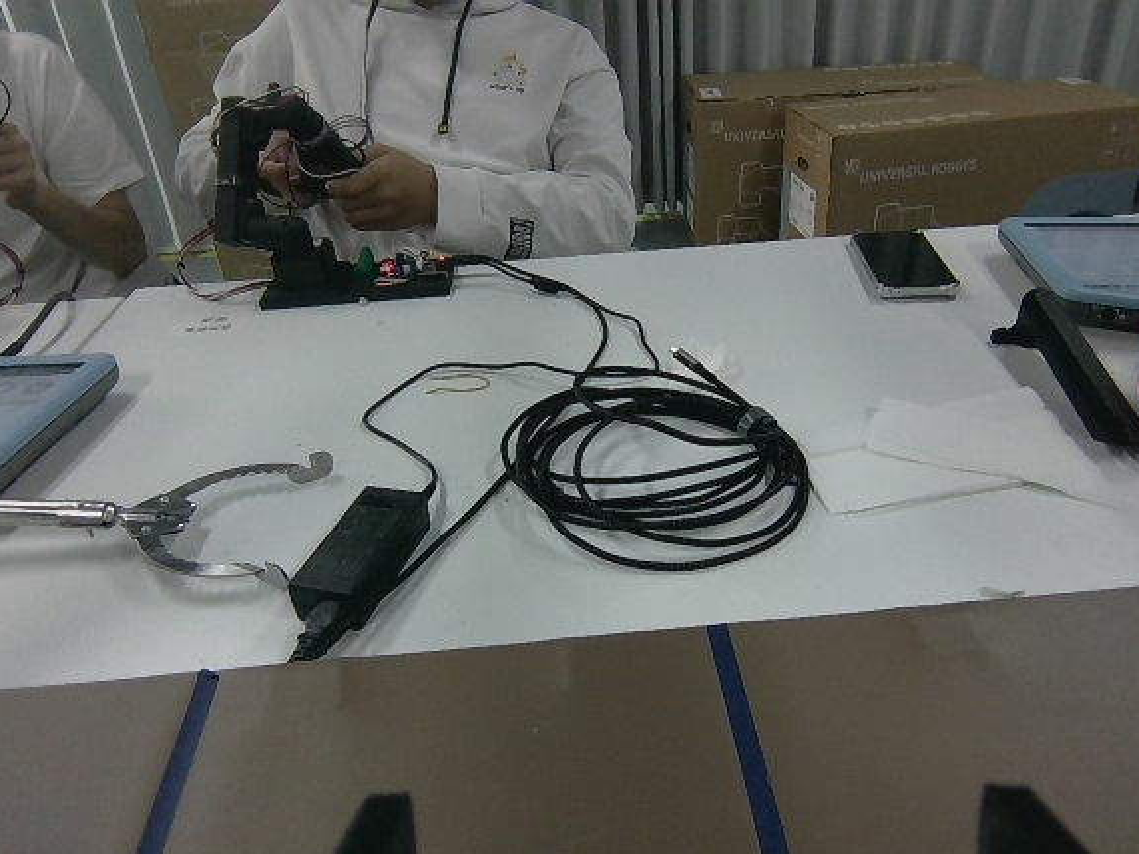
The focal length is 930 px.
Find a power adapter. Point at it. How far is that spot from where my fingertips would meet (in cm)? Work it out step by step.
Where the fingertips would meet: at (691, 811), depth ~ 16.0 cm
Power adapter: at (351, 572), depth ~ 55.8 cm
Forward = object depth - fingertip depth = 55.8 - 16.0 = 39.8 cm
Right of the fingertips ~ -17.6 cm
Down from the fingertips ~ -0.1 cm
Straight-line distance = sqrt(forward**2 + right**2 + down**2) = sqrt(39.8**2 + (-17.6)**2 + (-0.1)**2) = 43.5 cm
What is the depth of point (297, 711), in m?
0.409
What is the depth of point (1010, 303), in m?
0.884
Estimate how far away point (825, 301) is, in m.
0.909
